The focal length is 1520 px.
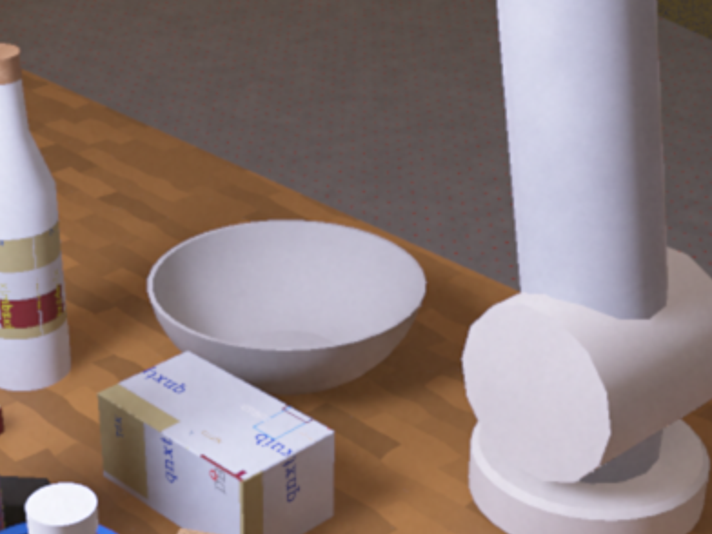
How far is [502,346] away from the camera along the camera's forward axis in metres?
0.867

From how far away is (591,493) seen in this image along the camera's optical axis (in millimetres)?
879

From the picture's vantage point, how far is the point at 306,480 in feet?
2.884

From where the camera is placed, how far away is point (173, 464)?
34.67 inches

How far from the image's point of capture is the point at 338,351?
0.968 meters

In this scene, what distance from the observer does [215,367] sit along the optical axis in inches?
37.15

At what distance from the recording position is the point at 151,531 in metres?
0.895

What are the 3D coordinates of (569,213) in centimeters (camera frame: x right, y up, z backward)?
(11.5, 2.9, -82.8)

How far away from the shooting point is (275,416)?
89.5 centimetres

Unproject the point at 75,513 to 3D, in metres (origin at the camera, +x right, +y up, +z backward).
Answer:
(-0.121, -0.106, -0.648)

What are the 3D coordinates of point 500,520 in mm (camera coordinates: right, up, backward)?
(85, -150, -897)

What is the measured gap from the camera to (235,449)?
864mm
